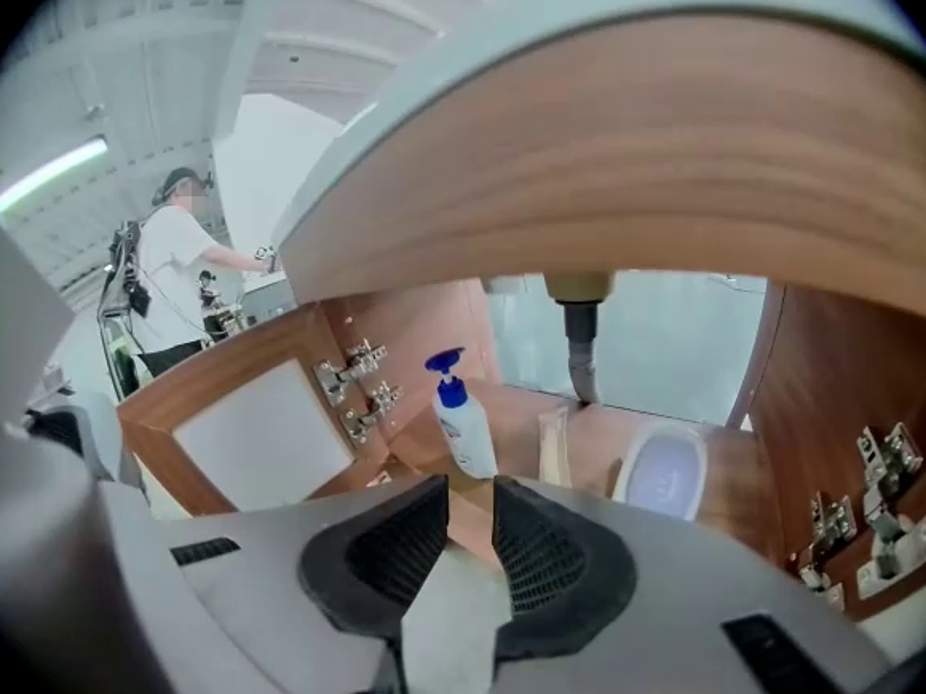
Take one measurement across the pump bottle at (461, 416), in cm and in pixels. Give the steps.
True size: about 5.2 cm
Edges: (441, 424), (484, 408)
Size in the image = sqrt((484 - 441)^2 + (424 - 408)^2) = 46 px
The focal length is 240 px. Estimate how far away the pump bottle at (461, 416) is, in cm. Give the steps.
Distance from the camera = focal length * true size / size in the image = 240 * 5.2 / 46 = 27.1 cm
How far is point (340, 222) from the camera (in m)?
0.127
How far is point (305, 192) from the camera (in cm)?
13.6
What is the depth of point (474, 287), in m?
0.537
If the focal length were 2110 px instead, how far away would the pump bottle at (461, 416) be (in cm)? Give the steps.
Distance from the camera = focal length * true size / size in the image = 2110 * 5.2 / 46 = 238.5 cm
